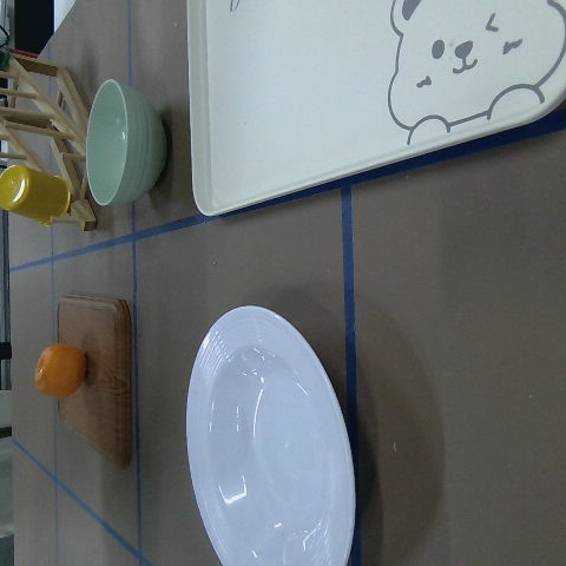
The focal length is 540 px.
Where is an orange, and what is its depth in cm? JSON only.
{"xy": [63, 364], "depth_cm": 76.6}
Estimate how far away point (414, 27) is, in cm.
32.6
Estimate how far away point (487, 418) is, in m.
0.29
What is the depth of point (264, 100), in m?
0.45
